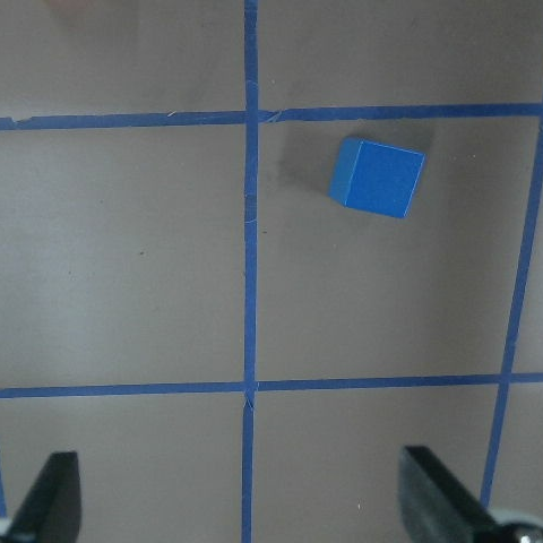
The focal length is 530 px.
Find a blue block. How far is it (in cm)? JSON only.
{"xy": [377, 174], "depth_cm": 38.2}
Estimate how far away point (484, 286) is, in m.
0.462
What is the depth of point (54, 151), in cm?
42.5
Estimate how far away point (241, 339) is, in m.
0.474
